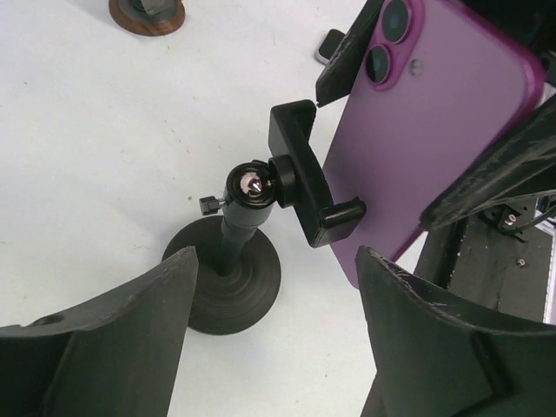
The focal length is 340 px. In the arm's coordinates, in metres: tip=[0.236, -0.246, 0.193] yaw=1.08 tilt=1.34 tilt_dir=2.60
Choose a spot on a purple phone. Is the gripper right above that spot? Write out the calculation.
Purple phone: at (443, 82)
Spot straight below the gripper: (235, 315)
Gap right in the picture: about 0.044 m
Gap up in the picture: about 0.041 m
Picture right, in the arm's axes = (cos(yaw), sin(yaw)) = (cos(1.08), sin(1.08)) = (0.471, 0.882)
Picture up, in the arm's axes = (-sin(yaw), cos(yaw)) = (-0.882, 0.471)
Move = gap right * picture right + gap up * picture up = 0.044 * (0.471, 0.882) + 0.041 * (-0.882, 0.471) = (-0.015, 0.058) m
Target = tip + move = (0.236, -0.246) + (-0.015, 0.058) = (0.221, -0.188) m
Length of the move = sqrt((-0.015)^2 + 0.058^2) = 0.060 m
Lined up (within 0.02 m)? 0.060 >= 0.02, so no
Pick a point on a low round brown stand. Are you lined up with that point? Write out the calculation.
Low round brown stand: at (126, 15)
Spot straight below the gripper: (235, 315)
Gap right in the picture: about -0.157 m
Gap up in the picture: about 0.357 m
Picture right, in the arm's axes = (cos(yaw), sin(yaw)) = (cos(1.08), sin(1.08)) = (0.471, 0.882)
Picture up, in the arm's axes = (-sin(yaw), cos(yaw)) = (-0.882, 0.471)
Move = gap right * picture right + gap up * picture up = -0.157 * (0.471, 0.882) + 0.357 * (-0.882, 0.471) = (-0.389, 0.030) m
Target = tip + move = (0.236, -0.246) + (-0.389, 0.030) = (-0.153, -0.216) m
Length of the move = sqrt((-0.389)^2 + 0.030^2) = 0.390 m
Lined up (within 0.02 m)? 0.390 >= 0.02, so no
